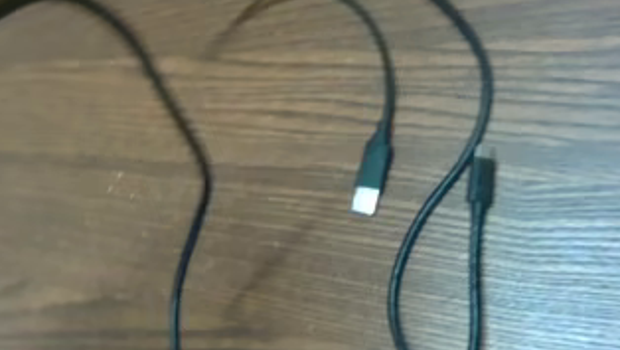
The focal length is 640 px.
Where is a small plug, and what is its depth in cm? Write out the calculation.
Pixel: (376, 161)
Edge pixels: (361, 214), (385, 128)
Span in the image = √((385 − 361)² + (214 − 128)²) = 89 px
Real span ≈ 4.7 cm
Distance = focal length × real span ÷ span in the image = 640 × 4.7 ÷ 89 = 33.8 cm
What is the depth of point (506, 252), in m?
0.297
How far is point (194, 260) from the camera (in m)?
0.379
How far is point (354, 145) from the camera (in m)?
0.350
